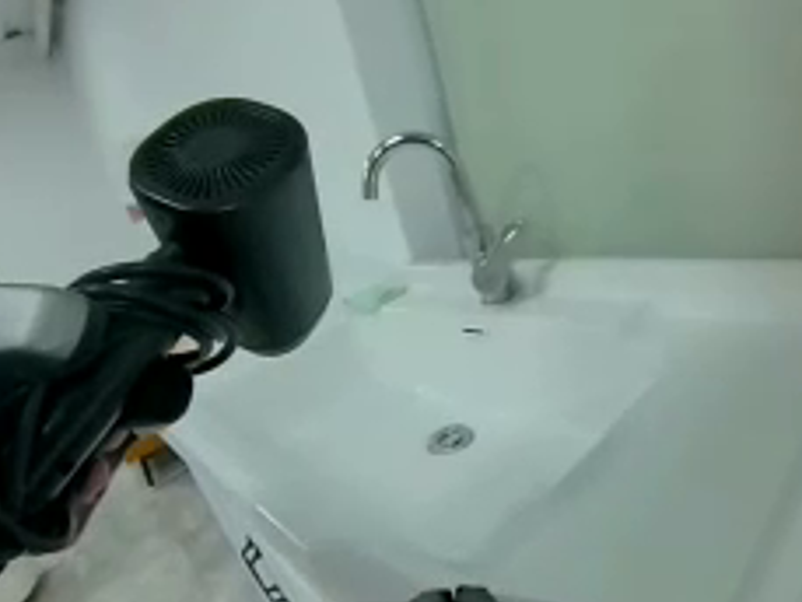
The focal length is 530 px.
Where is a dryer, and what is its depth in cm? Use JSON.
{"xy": [229, 215], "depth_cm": 18.2}
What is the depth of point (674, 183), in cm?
67.8
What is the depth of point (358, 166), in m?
0.911
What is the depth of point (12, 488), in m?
0.145
